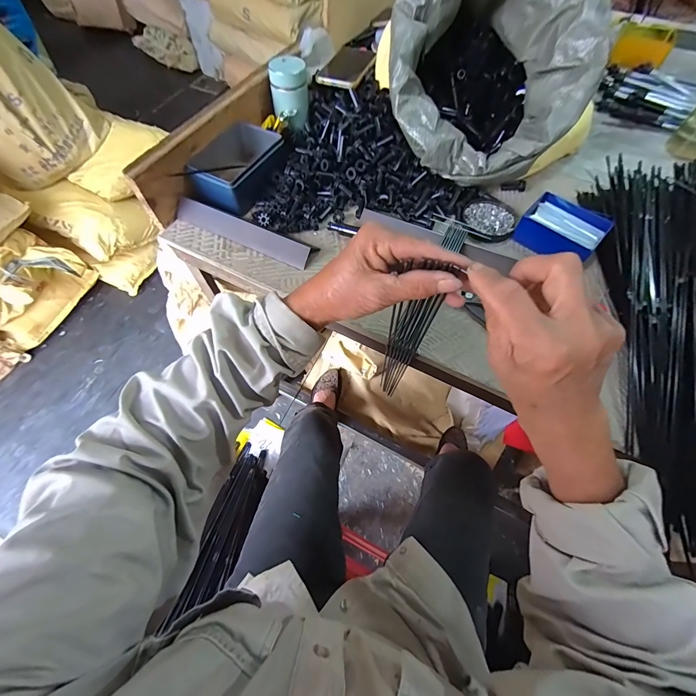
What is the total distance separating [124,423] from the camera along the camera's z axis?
257 mm

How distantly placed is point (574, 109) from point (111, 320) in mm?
1665

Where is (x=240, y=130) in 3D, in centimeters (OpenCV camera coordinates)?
(-19.1, -38.5, 59.6)

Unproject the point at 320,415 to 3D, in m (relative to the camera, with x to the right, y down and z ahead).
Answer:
(-0.054, 0.133, 0.664)

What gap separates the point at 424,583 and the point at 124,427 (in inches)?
17.48

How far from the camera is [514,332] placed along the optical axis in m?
0.193

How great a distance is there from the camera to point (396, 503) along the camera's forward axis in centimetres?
109.5

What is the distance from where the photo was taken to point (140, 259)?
149.2 centimetres

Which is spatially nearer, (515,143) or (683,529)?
(683,529)

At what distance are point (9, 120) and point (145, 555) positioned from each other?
176.3cm

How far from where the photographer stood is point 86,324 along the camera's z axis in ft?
4.965

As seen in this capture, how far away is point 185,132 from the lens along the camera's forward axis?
0.515 m

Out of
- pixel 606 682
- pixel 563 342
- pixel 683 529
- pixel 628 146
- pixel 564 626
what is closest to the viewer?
pixel 563 342

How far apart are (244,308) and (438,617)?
0.462m

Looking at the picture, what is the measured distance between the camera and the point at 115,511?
0.720 feet

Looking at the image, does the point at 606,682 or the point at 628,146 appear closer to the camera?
the point at 606,682

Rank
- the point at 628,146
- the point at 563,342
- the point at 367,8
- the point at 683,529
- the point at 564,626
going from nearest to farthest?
the point at 563,342
the point at 564,626
the point at 683,529
the point at 628,146
the point at 367,8

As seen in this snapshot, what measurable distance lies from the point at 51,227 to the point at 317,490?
1671mm

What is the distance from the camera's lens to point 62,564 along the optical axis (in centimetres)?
18.8

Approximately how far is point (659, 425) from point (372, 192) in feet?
1.647

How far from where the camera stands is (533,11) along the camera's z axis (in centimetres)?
51.5

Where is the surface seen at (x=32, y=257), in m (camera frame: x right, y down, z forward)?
(-1.247, -0.358, 1.334)

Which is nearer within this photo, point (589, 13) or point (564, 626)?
point (564, 626)
